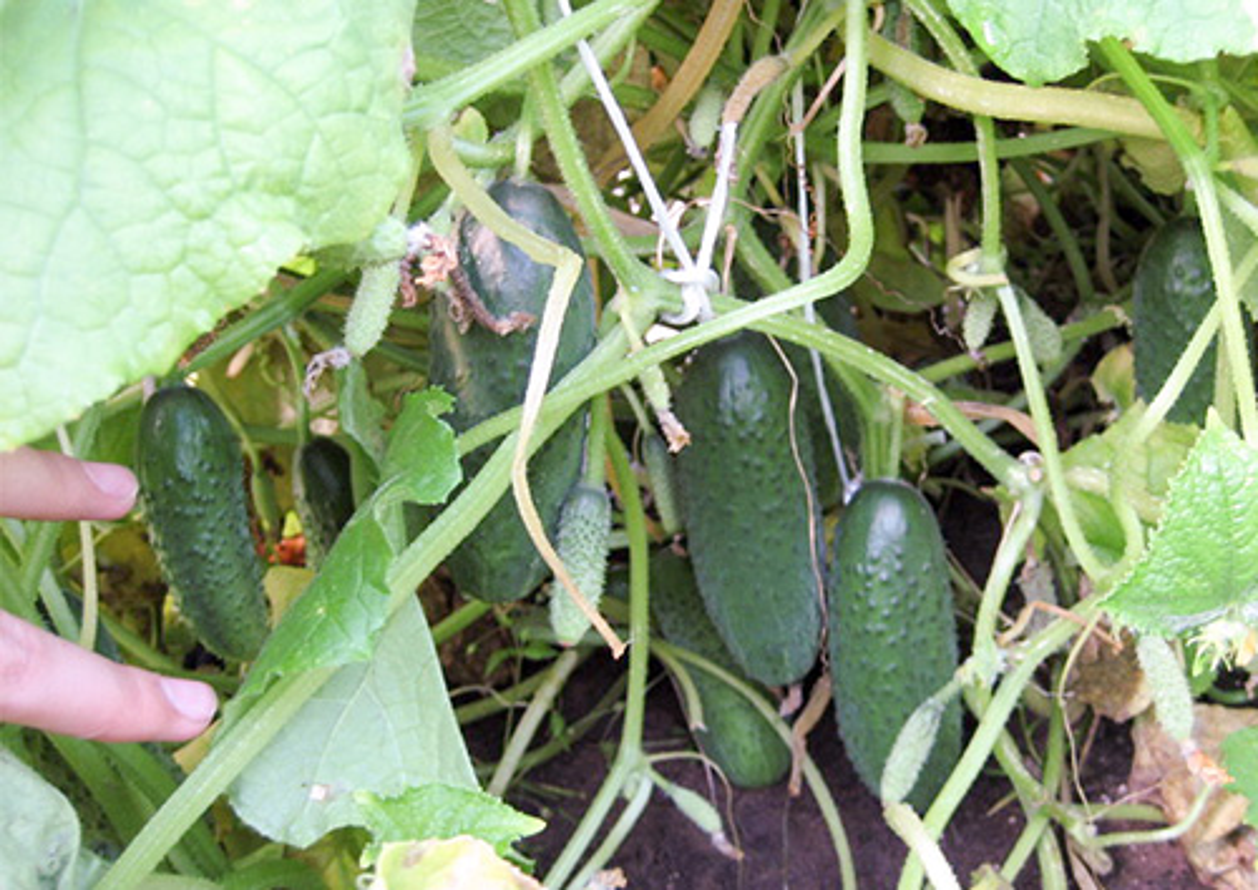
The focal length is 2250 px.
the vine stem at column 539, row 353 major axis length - 12 cm.
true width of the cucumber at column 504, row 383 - 4 cm.
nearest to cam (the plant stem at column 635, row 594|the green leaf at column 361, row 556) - The green leaf.
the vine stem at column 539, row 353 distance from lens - 48 cm.
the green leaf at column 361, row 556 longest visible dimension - 8 cm.
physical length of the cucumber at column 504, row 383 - 10 cm.
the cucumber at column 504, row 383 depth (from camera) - 54 cm.
